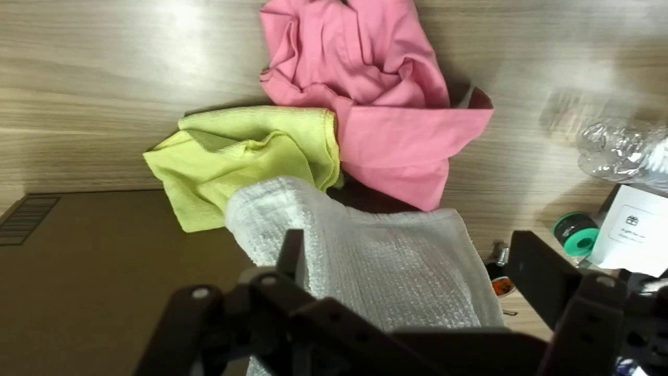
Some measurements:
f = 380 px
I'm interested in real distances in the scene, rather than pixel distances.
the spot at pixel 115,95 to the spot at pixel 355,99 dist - 23.5 centimetres.
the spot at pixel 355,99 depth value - 34.4 centimetres.
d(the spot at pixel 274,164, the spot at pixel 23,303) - 23.5 centimetres.
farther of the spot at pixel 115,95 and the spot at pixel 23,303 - The spot at pixel 115,95.
